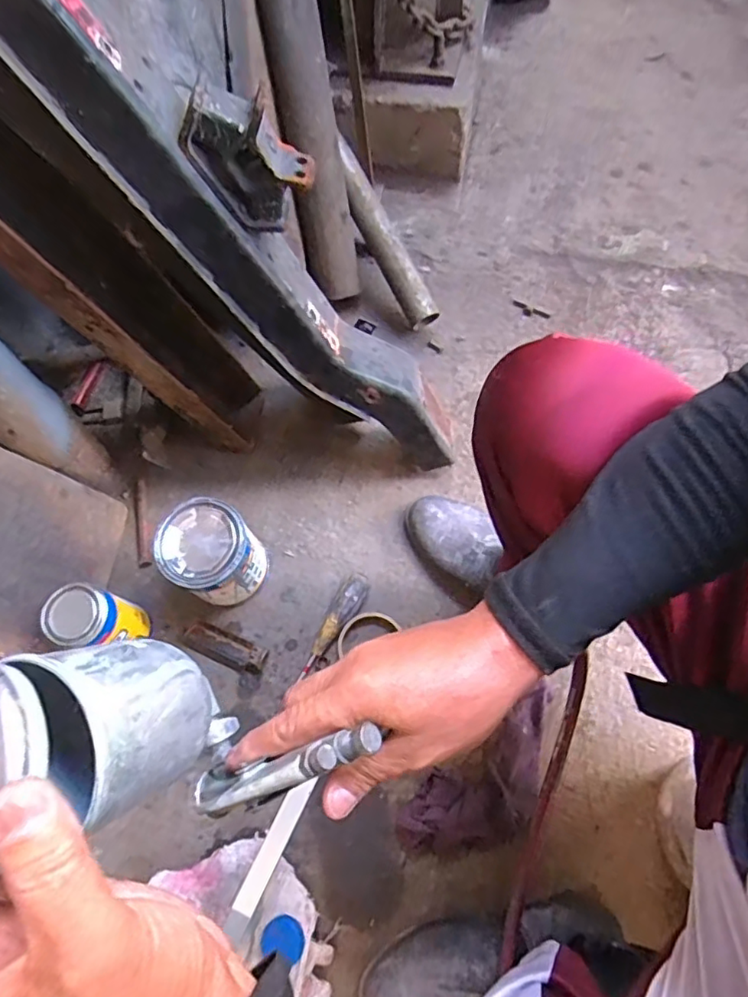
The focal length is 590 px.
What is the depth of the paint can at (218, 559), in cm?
73.0
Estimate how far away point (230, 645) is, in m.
0.734
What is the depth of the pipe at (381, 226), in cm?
88.1
